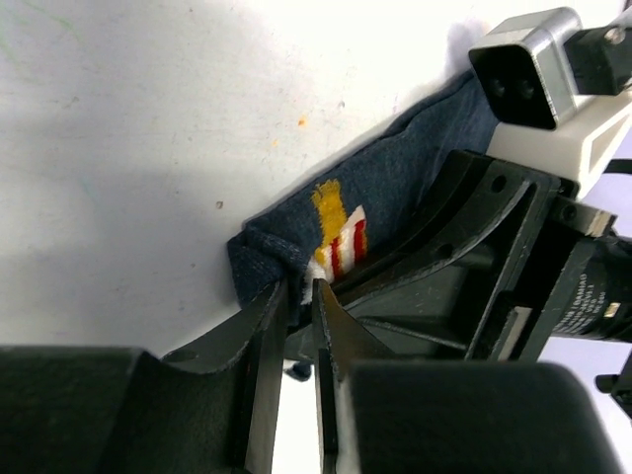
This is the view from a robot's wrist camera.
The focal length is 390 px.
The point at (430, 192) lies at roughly 0.187 meters from the camera.
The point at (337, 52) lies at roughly 0.142 meters from the camera.
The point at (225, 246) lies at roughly 0.141 meters from the camera.
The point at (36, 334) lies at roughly 0.105 meters from the camera.
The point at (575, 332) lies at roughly 0.175 meters from the camera.
